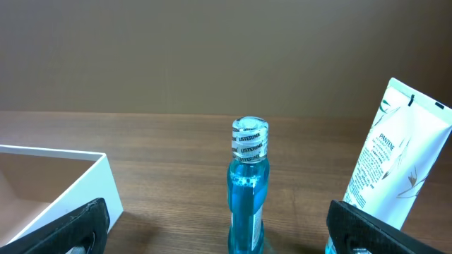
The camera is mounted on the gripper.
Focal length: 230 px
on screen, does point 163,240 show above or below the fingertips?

below

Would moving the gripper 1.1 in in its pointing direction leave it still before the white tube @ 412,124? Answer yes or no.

yes

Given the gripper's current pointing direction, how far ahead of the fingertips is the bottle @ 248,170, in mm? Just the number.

89

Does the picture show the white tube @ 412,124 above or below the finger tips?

above

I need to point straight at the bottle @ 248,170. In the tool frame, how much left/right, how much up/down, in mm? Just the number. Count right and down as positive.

[+21, +43]

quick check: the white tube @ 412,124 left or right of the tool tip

right

